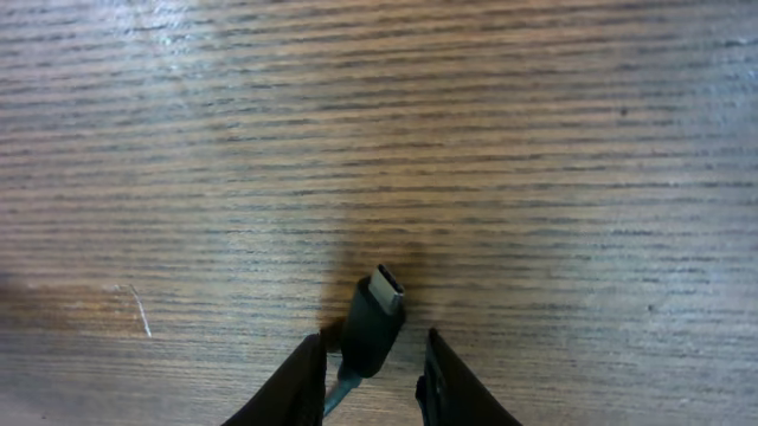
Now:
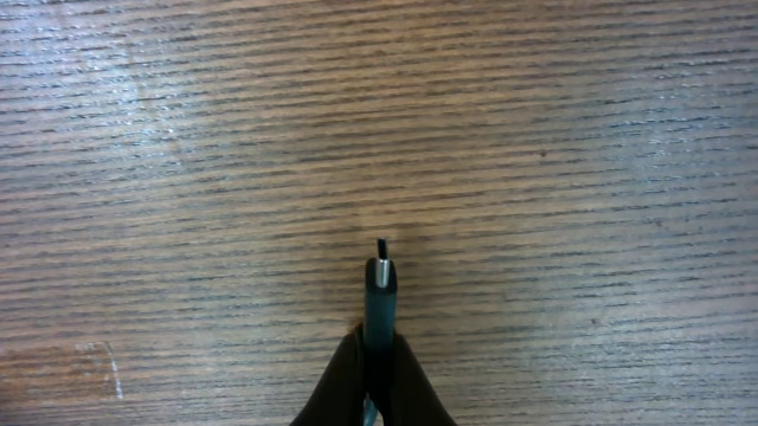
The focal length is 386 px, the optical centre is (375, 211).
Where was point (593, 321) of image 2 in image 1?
[650, 307]
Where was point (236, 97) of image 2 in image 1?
[246, 28]
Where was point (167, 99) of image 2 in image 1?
[167, 30]
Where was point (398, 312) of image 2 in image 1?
[425, 281]
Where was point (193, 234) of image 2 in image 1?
[207, 186]
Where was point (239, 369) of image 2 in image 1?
[260, 321]
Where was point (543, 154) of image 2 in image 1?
[623, 112]
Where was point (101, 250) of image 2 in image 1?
[115, 196]
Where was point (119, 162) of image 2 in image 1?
[122, 103]
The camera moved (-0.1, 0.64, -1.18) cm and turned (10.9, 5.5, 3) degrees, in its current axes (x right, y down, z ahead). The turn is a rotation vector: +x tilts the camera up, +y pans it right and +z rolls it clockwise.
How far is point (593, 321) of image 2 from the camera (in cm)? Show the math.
Same point in image 1: (650, 307)
Lens distortion: small
Corrected for the turn = (650, 307) rotated by (-10.9, -5.5, -3) degrees = (619, 367)
Shift in y = 367 − 321 = 46 px
Pixels from centre = 367 − 211 = 156 px
Depth = (focal length × move down − pixels from centre × move ahead) ÷ shift = (386 × 0.64 − 156 × (-1.18)) ÷ 46 = (247.04 − (-184.08)) ÷ 46 = 431.12 ÷ 46 = 9.4 cm
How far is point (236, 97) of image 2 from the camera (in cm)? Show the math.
Same point in image 1: (246, 28)
Lens distortion: small
Corrected for the turn = (246, 28) rotated by (-10.9, -5.5, -3) degrees = (206, 114)
Shift in x = 206 − 236 = -30 px
Pixels from centre = 206 − 375 = -169 px
Depth = (focal length × move right − pixels from centre × move ahead) ÷ shift = (386 × (-0.1) − (-169) × (-1.18)) ÷ (-30) = (-38.6 − 199.42) ÷ (-30) = -238.02 ÷ (-30) = 7.9 cm
